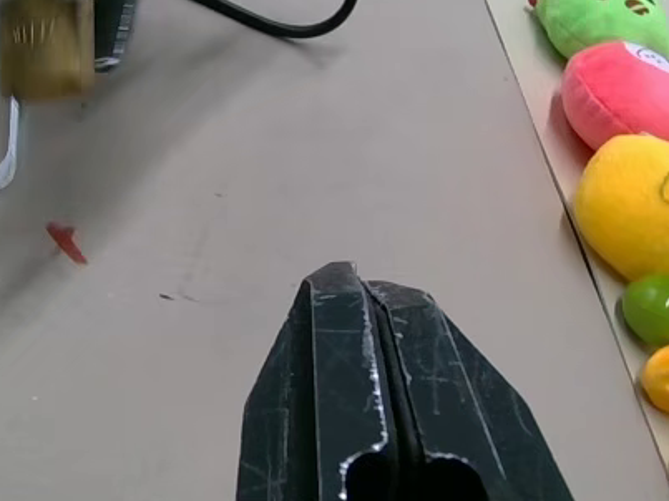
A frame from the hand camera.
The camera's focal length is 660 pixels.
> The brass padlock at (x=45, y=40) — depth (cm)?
About 13.8 centimetres from the camera.
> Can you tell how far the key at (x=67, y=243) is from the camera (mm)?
Looks like 188 millimetres.
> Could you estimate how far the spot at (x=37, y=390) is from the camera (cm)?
I'd say 16.1 centimetres.
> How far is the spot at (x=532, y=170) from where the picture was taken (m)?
Maybe 0.324 metres.
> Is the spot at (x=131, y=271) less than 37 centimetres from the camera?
Yep
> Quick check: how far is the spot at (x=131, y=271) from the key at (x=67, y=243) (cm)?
roughly 2.0 centimetres
